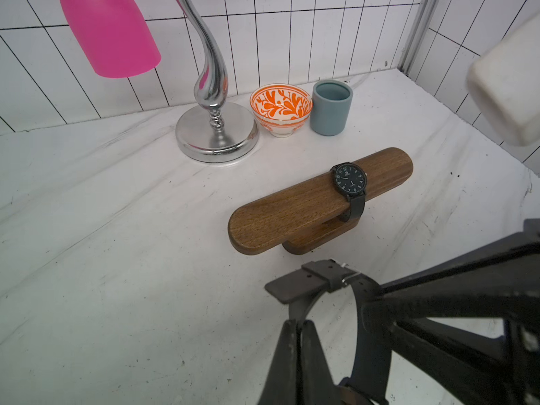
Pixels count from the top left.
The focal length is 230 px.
Operator: Would you say the blue-grey cup at pixel (x=331, y=107) is wider than 10 cm?
Robot: No.
Operator: To drag the stand at pixel (x=292, y=210) across to the blue-grey cup at pixel (x=331, y=107), does it go up or down in the image?
Robot: up
Operator: depth check: moving the blue-grey cup at pixel (x=331, y=107) to the stand at pixel (x=292, y=210), does it go closer to the camera or farther from it?
Robot: closer
